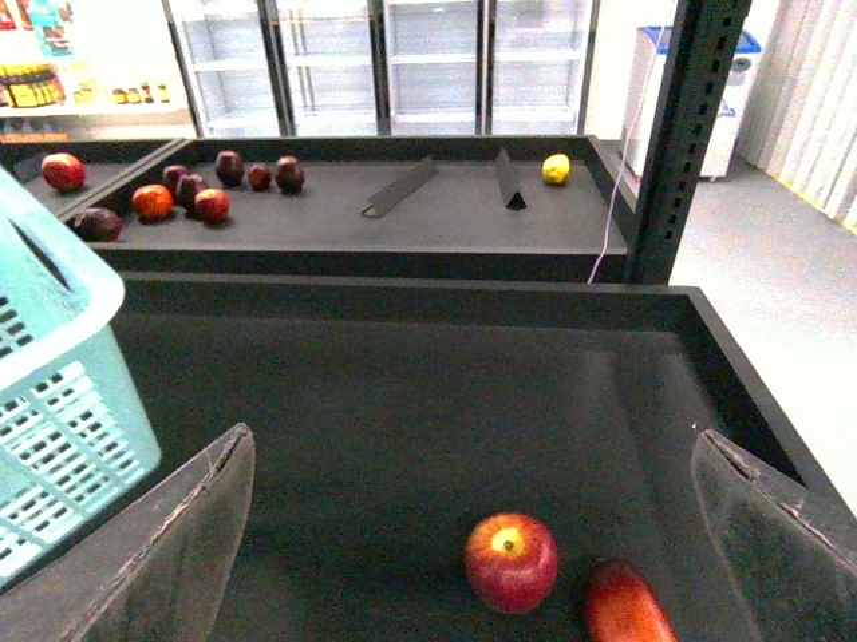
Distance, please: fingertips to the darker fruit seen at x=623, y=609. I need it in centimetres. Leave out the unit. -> 41.6
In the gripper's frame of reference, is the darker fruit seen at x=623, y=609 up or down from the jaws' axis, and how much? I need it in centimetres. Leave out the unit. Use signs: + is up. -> -34.3
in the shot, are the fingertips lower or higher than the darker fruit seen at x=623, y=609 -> higher
